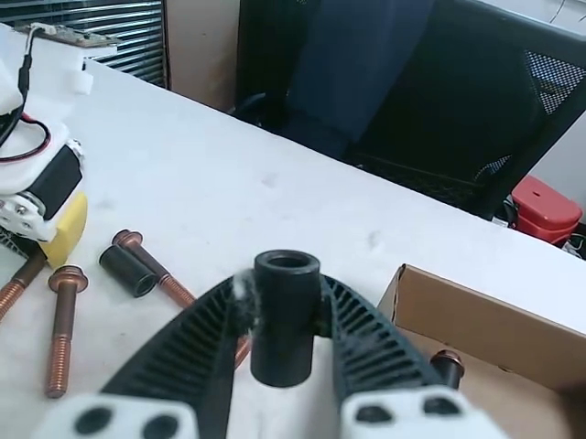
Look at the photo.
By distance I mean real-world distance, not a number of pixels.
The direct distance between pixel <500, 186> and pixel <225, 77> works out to 114.5 centimetres.
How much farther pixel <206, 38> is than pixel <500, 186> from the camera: 63.9 centimetres.
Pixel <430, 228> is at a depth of 40.8 centimetres.
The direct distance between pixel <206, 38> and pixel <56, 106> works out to 122.0 centimetres.
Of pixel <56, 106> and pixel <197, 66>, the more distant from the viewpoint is pixel <197, 66>.
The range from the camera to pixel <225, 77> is 152.3 centimetres.
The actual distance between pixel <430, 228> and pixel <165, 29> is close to 100.5 centimetres.
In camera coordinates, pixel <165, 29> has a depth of 111.2 centimetres.
